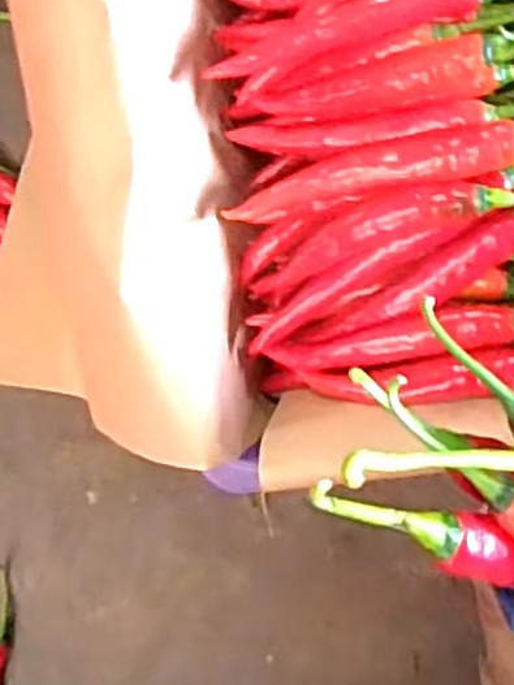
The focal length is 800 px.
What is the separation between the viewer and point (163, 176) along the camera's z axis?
348 mm

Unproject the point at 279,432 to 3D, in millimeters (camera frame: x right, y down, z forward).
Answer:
(12, 38, 385)

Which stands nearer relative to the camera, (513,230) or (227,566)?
(513,230)

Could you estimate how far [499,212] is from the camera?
320 mm

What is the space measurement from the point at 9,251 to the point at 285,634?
0.937ft

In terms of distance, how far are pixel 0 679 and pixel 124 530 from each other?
0.123 meters

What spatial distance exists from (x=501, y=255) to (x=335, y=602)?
0.287 metres

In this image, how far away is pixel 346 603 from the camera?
0.537 m

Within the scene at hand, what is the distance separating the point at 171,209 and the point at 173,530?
0.847 feet

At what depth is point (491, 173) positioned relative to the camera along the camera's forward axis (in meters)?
0.318

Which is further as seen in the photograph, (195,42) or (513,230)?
(195,42)

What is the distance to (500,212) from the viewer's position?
12.59 inches

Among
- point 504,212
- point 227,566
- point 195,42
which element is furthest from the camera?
point 227,566

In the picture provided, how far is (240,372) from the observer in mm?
398

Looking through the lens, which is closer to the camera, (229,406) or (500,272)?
(500,272)

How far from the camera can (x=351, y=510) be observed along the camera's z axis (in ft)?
0.779

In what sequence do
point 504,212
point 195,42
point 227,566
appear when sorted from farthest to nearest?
point 227,566, point 195,42, point 504,212

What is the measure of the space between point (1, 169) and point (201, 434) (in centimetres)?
25.0

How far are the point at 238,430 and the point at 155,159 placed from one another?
5.15 inches

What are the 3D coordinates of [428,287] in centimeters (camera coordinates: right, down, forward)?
(7.5, -2.4, 34.6)

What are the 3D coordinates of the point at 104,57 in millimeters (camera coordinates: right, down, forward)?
(-64, -120, 334)

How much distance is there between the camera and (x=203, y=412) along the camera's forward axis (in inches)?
14.58

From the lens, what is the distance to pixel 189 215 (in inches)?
13.92
